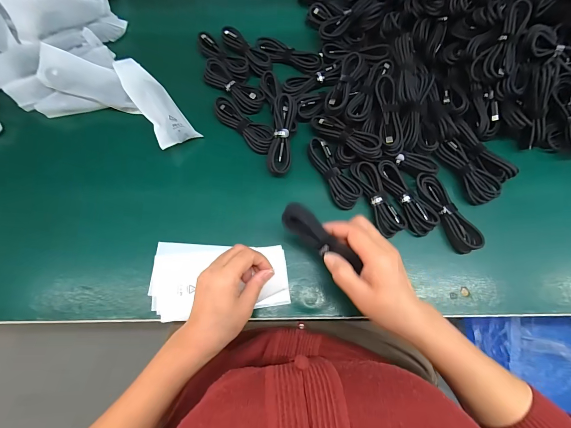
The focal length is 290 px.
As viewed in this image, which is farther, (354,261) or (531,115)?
(531,115)

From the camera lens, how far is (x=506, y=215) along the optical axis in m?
0.444

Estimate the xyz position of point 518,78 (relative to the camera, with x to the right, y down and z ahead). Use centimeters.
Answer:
(31.9, -18.7, 39.1)

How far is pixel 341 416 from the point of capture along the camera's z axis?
19.3 centimetres

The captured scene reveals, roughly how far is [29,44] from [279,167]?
1.373 feet

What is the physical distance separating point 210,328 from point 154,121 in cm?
29.2

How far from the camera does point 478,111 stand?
39.7 cm

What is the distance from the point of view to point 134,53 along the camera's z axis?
0.462m

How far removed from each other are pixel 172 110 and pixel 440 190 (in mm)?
397

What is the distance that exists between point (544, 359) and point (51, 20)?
5.381ft

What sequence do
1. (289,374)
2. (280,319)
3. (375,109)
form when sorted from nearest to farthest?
1. (289,374)
2. (280,319)
3. (375,109)

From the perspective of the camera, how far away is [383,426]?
0.188 metres

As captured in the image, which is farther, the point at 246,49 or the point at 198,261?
the point at 246,49

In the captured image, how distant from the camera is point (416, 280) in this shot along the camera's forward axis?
369mm

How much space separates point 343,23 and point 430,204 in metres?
0.309

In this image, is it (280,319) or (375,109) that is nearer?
(280,319)

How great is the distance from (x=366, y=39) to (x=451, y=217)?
1.020ft

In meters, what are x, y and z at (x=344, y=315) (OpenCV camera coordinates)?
(0.074, 0.127, 0.356)

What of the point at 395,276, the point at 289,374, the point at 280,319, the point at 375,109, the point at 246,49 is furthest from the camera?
the point at 246,49

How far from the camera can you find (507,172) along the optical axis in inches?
15.10

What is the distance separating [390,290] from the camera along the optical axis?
0.275m

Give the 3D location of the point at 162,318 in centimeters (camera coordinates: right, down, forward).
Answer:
(-15.2, 12.8, 35.1)

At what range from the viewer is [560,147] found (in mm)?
411
